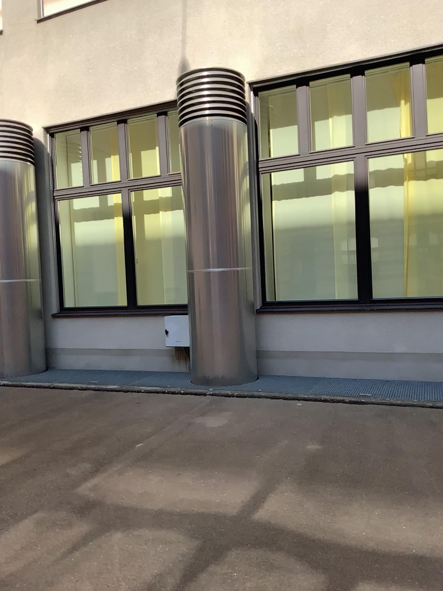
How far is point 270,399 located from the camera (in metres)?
4.90

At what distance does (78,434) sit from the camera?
4.18m

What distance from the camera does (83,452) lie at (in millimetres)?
3758

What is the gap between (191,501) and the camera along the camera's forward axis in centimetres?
289

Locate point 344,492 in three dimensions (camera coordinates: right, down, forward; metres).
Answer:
(0.72, 1.17, 2.91)

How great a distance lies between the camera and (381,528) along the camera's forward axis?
2.50 metres

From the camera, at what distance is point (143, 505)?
2869 millimetres

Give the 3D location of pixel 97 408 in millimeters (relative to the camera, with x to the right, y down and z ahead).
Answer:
(-1253, 1146, 4902)

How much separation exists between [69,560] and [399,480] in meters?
1.94

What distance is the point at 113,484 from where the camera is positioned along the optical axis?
3164mm

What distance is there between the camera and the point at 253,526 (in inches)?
101

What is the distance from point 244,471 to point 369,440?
1027 millimetres

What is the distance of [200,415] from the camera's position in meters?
4.52

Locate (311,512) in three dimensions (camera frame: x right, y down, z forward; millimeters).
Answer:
(487, 1196, 2686)
